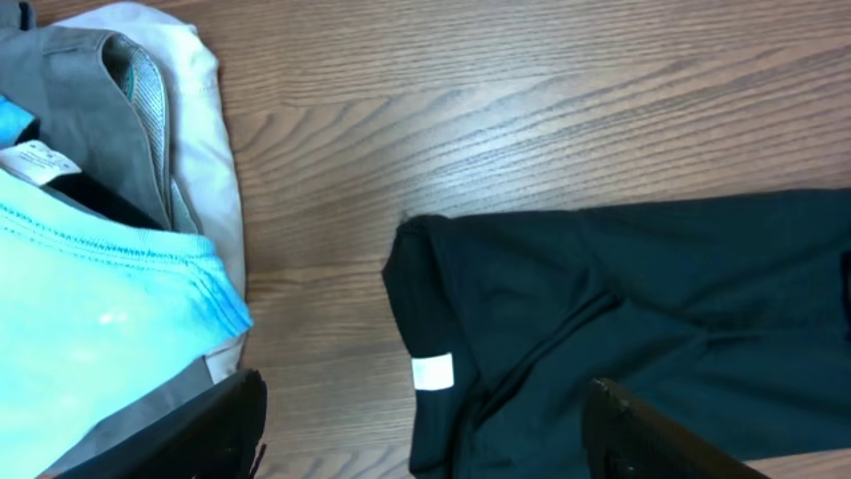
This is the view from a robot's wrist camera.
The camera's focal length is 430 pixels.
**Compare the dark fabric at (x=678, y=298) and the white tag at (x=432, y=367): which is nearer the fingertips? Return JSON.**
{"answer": "white tag"}

